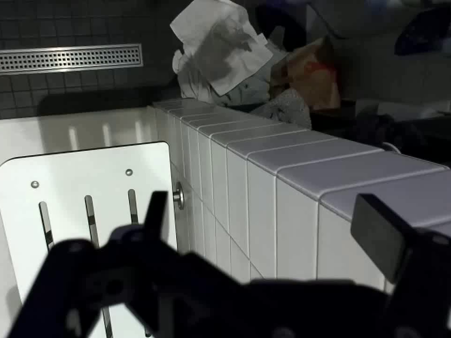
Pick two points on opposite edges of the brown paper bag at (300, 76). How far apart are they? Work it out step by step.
True size ~ 20.9 cm
Endpoints: (270, 80), (336, 72)
Size in the image = sqrt((336 - 270)**2 + (80 - 72)**2) = 66 px
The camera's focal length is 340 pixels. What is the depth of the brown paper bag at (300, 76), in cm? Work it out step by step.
Distance from the camera = focal length * true size / size in the image = 340 * 20.9 / 66 = 107.7 cm
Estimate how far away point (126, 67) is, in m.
1.118
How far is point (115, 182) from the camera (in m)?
0.717
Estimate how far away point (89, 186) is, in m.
0.706
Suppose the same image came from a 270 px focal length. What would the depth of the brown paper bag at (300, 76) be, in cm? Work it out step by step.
Distance from the camera = focal length * true size / size in the image = 270 * 20.9 / 66 = 85.5 cm
